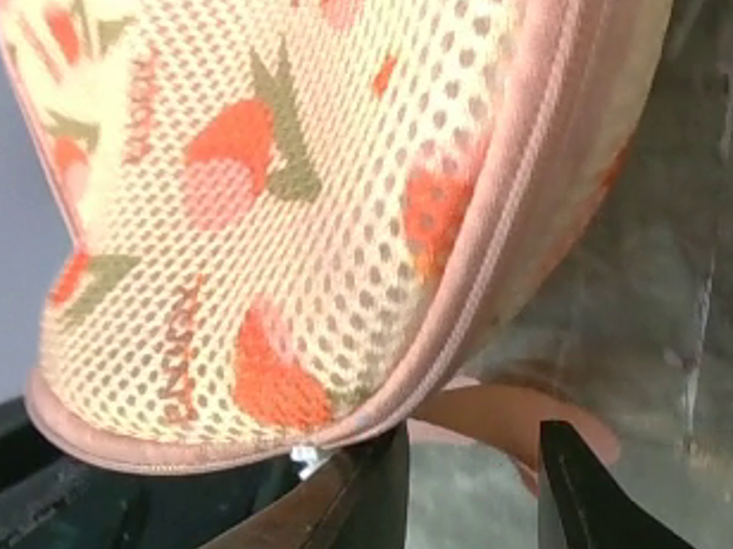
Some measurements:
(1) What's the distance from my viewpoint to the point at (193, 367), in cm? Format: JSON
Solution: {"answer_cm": 14.3}
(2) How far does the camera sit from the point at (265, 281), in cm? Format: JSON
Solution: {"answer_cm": 13.6}
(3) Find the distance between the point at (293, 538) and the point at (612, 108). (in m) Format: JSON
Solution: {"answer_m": 0.057}
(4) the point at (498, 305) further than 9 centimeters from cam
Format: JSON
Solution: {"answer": true}
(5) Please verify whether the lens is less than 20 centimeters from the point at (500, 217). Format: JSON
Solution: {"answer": true}
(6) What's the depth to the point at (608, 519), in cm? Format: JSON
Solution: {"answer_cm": 9.6}
